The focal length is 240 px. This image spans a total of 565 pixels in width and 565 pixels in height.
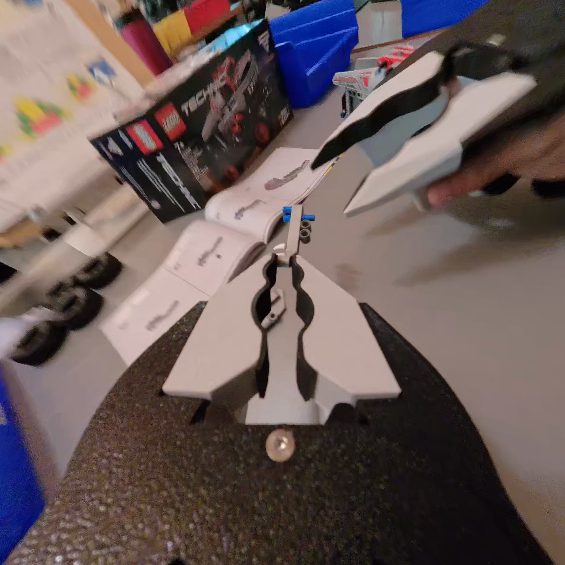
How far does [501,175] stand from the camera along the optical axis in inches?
6.40

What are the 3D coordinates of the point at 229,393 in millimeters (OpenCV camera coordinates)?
(-15, 31, 66)

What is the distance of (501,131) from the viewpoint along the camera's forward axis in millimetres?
118

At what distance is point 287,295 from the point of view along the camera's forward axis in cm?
24.1

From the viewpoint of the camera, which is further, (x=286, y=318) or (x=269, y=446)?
(x=286, y=318)

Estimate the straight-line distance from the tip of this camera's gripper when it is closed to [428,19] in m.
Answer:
0.655

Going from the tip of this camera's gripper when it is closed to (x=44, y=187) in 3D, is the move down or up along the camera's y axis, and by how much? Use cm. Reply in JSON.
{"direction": "up", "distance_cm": 11.2}

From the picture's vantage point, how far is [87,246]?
1.414ft

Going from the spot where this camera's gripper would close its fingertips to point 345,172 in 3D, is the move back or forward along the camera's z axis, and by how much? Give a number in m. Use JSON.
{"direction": "forward", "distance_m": 0.168}

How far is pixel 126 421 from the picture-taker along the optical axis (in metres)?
0.058

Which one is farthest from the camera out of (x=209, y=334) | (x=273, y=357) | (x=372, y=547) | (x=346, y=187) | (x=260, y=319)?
(x=346, y=187)

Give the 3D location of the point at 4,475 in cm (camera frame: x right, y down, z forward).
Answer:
(-22.6, 15.7, 19.2)

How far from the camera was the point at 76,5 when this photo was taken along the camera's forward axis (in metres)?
0.325

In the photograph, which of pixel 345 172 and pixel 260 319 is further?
pixel 345 172

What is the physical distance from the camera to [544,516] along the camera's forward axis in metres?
0.118

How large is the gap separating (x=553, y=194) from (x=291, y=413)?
0.844ft

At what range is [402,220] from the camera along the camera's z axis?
9.69 inches

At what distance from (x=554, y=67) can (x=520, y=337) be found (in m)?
0.151

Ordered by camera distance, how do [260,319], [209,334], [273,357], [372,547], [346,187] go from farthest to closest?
[346,187] > [273,357] > [260,319] > [209,334] > [372,547]

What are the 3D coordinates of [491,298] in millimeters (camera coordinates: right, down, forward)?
(159, 12, 180)

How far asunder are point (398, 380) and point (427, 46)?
22.2 centimetres

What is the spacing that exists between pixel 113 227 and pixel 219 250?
29.2cm

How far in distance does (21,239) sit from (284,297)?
1.171ft

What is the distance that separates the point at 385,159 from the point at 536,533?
23.9cm

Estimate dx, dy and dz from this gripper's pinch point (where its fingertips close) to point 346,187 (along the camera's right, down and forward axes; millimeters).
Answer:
(82, -108, 150)

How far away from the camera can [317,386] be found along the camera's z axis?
0.228 ft

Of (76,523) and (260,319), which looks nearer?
(76,523)
